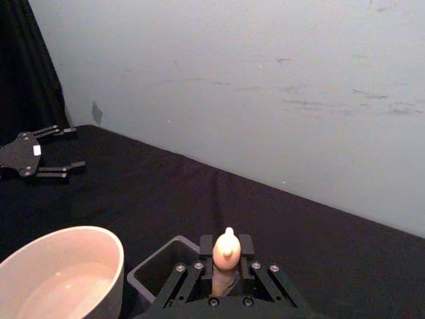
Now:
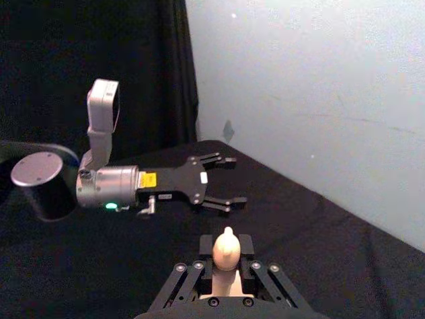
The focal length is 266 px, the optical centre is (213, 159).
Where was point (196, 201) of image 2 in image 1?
[27, 173]
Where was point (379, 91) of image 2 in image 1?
[201, 51]
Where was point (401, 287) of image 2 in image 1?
[234, 211]
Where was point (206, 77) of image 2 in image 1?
[62, 59]
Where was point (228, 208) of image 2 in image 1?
[64, 174]
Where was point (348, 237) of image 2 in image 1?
[200, 184]
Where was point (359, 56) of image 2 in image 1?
[181, 21]
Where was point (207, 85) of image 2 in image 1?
[65, 67]
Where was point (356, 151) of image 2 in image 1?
[198, 108]
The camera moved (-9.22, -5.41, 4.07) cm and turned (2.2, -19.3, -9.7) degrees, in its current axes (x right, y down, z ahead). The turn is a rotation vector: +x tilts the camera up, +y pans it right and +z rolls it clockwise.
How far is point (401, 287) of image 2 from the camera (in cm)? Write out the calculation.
Same point in image 1: (234, 211)
Lens distortion: small
With the camera's turn undone = (234, 211) rotated by (-2.2, 19.3, 9.7) degrees = (319, 238)
Disparity in x = 319 - 401 = -82 px
Pixels from centre = 319 - 213 = 106 px
Depth = (focal length × move right - pixels from centre × move ahead) / disparity = (266 × (-9.22) - 106 × 4.07) / (-82) = (-2452.52 - 431.42) / (-82) = -2883.94 / (-82) = 35.2 cm
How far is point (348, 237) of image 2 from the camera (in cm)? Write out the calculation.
Same point in image 1: (200, 184)
Lens distortion: small
With the camera's turn undone = (200, 184) rotated by (-2.2, 19.3, 9.7) degrees = (286, 201)
Disparity in x = 286 - 348 = -62 px
Pixels from centre = 286 - 213 = 73 px
Depth = (focal length × move right - pixels from centre × move ahead) / disparity = (266 × (-9.22) - 73 × 4.07) / (-62) = (-2452.52 - 297.11) / (-62) = -2749.63 / (-62) = 44.3 cm
